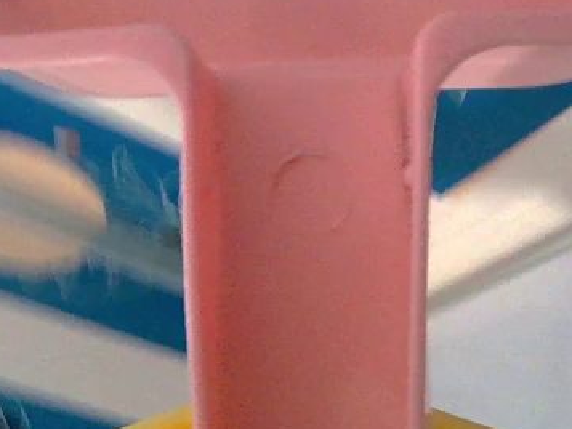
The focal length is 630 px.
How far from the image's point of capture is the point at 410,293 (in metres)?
0.066

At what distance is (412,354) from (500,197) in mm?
652

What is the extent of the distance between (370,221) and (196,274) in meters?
0.019

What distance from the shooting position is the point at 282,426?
0.226 feet

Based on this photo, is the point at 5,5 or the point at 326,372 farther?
the point at 5,5

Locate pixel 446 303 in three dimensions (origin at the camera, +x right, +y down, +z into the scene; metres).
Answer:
(0.217, 0.120, 0.844)

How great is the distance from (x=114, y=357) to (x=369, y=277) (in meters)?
0.875

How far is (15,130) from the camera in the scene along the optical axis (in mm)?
775

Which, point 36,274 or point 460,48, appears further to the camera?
point 36,274

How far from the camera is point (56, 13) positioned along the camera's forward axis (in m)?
0.105

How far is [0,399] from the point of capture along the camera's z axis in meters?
0.803

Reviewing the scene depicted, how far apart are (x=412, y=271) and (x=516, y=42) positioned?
0.026 m

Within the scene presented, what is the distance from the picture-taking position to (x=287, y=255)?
0.069 meters

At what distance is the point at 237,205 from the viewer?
0.070 metres

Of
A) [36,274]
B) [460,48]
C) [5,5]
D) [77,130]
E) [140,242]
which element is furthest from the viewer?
[140,242]

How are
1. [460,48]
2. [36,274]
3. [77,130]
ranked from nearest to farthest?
[460,48] < [77,130] < [36,274]

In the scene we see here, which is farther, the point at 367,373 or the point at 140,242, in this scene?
the point at 140,242

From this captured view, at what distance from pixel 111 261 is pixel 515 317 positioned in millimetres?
560

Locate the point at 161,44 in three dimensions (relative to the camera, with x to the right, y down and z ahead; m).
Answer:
(-0.013, -0.017, 0.064)

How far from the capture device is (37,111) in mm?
736

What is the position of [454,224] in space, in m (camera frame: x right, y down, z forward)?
(0.200, 0.012, 0.738)

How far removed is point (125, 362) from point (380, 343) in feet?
2.872

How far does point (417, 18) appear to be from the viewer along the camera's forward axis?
0.106 meters
